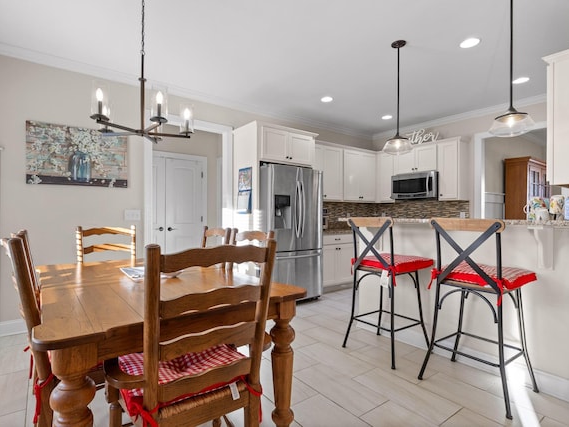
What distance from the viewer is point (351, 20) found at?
8.44 ft

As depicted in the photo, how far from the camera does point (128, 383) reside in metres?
1.02

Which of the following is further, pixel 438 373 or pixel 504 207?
pixel 504 207

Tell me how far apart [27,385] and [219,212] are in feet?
13.0

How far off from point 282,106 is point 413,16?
7.40 ft

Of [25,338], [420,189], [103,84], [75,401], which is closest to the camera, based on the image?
[75,401]

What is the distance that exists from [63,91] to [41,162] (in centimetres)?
74

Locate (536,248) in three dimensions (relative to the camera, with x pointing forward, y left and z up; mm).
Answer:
(2197, -1647, -230)

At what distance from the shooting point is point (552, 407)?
6.25ft

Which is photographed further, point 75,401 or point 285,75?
point 285,75

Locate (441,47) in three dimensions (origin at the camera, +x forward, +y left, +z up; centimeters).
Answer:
(300, -142, 150)

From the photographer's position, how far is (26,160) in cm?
292

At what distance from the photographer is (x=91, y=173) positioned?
326 cm

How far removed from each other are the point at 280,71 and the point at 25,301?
10.1 feet

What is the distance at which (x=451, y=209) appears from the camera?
5078mm

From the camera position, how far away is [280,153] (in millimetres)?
4216

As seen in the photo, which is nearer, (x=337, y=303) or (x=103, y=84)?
(x=103, y=84)

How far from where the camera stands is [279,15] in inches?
97.8

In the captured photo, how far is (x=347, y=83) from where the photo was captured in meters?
3.80

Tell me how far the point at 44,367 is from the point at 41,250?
7.37ft

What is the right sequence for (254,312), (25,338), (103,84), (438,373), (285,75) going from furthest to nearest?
(285,75), (25,338), (438,373), (103,84), (254,312)

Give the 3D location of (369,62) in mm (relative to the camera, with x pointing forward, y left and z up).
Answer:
(3280, -845, 1507)

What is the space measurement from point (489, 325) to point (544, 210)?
875 millimetres
